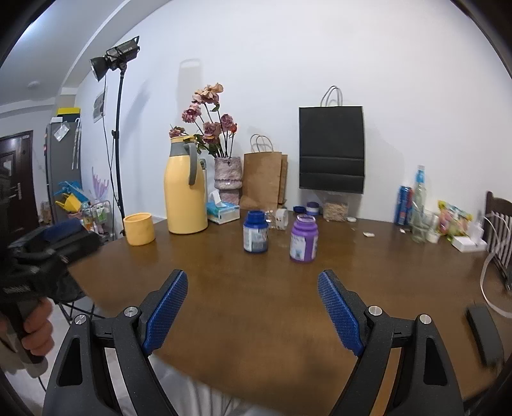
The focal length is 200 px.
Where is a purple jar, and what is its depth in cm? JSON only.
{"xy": [304, 238], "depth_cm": 41.6}
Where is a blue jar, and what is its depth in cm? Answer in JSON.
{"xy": [256, 232], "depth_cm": 46.4}
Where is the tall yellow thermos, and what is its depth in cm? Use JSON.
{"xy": [186, 189], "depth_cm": 56.3}
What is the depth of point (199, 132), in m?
0.981
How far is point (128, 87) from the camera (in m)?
1.139
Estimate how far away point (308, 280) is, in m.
0.367
